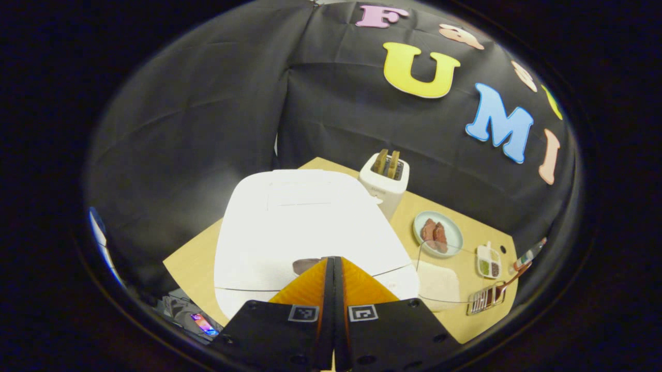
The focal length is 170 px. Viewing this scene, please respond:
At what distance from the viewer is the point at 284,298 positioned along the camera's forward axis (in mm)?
76

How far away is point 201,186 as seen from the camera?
663mm

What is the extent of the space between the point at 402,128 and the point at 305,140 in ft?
1.72

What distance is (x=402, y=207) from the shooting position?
0.61 metres

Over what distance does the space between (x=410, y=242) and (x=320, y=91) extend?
834mm

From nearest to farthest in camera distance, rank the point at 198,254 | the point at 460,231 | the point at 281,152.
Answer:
the point at 198,254 < the point at 460,231 < the point at 281,152

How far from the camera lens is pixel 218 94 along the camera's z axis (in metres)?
0.49

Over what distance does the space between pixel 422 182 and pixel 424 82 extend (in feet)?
1.70

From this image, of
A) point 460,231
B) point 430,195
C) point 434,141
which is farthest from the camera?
point 430,195

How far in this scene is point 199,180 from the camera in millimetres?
642

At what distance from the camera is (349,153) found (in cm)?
80.1

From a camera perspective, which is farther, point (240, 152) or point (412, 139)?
point (240, 152)

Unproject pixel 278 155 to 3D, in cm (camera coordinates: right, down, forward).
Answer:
(-35.9, -25.5, 105.6)

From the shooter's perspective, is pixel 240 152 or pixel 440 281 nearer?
pixel 440 281

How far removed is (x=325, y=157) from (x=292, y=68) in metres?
0.63

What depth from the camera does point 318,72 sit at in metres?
0.63

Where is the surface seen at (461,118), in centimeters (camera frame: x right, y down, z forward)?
(53.0, -32.7, 46.0)

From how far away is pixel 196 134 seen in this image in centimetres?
51.8

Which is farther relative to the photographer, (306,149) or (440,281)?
(306,149)

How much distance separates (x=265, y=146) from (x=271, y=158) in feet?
0.38

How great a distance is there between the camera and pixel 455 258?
1.247 feet

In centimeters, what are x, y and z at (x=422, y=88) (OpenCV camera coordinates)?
(37.7, -47.1, 48.3)

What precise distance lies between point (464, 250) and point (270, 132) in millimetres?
1114
